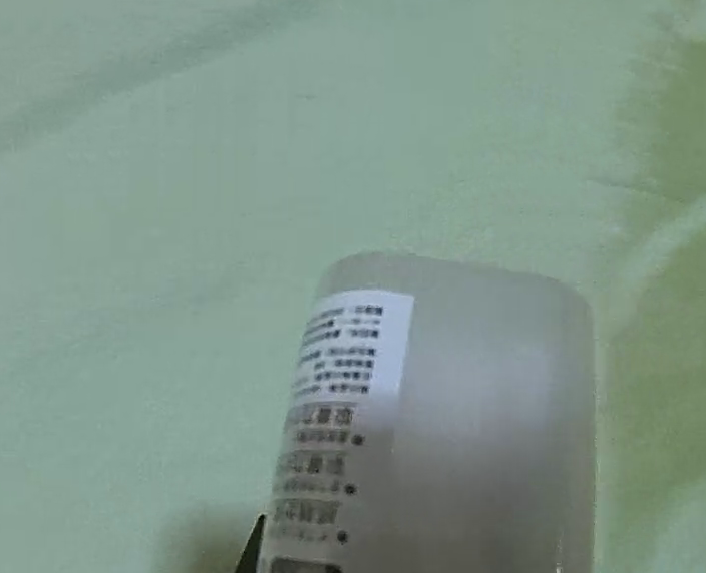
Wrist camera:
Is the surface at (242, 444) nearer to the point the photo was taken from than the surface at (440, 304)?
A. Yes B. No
B.

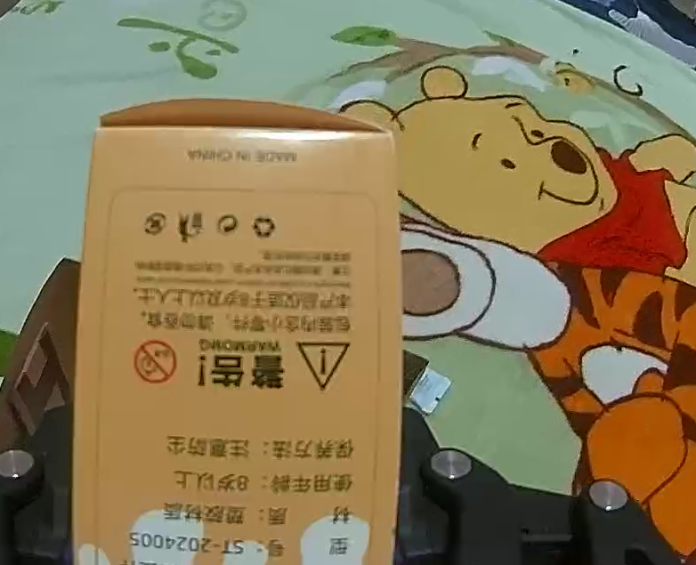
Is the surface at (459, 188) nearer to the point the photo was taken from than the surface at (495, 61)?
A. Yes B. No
A.

